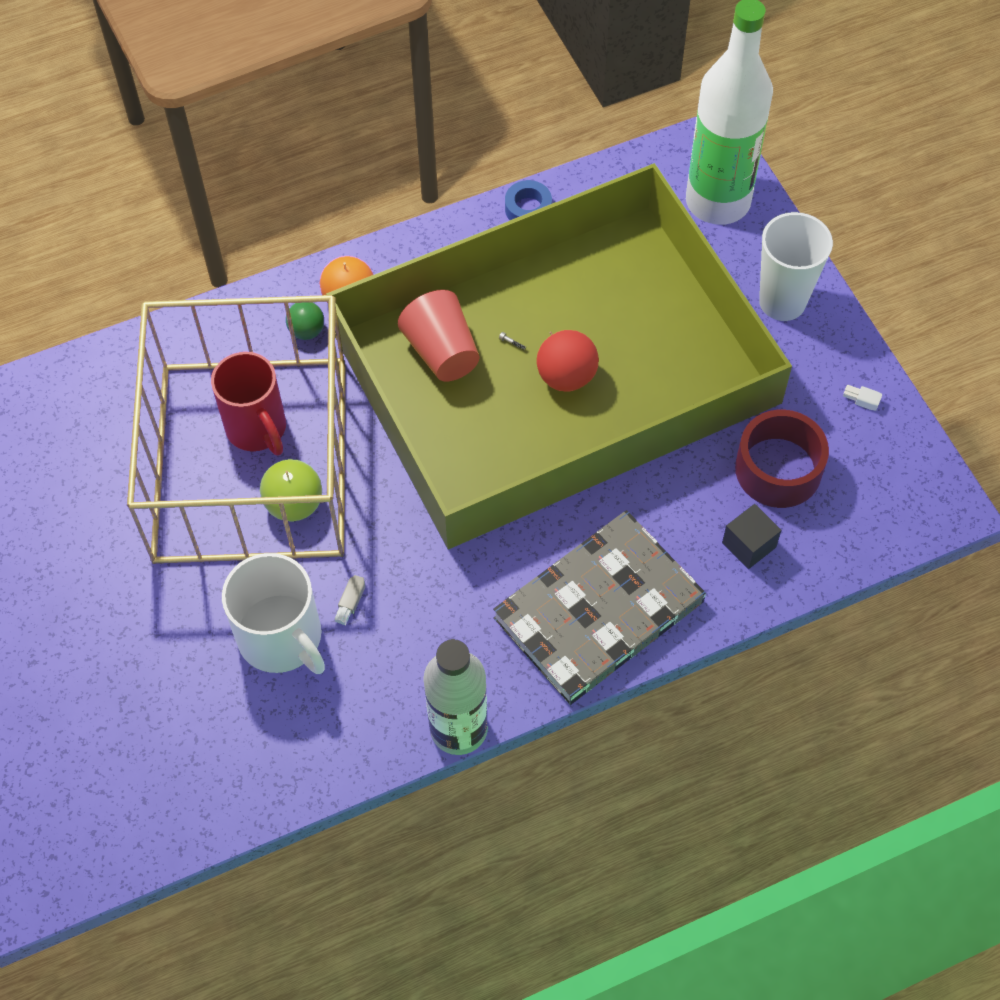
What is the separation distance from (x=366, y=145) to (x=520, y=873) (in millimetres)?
1288

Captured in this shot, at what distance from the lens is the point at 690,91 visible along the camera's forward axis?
2950mm

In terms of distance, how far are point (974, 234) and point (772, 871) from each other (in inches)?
45.03

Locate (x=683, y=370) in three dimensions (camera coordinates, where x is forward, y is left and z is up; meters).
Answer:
(1.853, -0.200, 0.141)

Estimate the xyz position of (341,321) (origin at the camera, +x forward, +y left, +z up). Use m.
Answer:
(1.800, 0.168, 0.189)

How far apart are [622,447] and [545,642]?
0.221m

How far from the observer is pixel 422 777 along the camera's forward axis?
64.60 inches

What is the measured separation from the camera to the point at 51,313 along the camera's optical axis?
274.0 centimetres

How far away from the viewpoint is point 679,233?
6.238 ft

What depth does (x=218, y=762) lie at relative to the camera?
164.8 centimetres

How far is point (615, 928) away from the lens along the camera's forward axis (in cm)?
226.6

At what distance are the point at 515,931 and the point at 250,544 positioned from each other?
0.783 m

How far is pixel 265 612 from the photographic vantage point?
171.9cm

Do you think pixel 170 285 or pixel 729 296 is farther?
pixel 170 285

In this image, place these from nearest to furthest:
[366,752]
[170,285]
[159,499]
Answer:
[366,752] → [159,499] → [170,285]

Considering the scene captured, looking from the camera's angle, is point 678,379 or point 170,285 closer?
point 678,379

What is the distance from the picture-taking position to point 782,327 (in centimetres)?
188.2
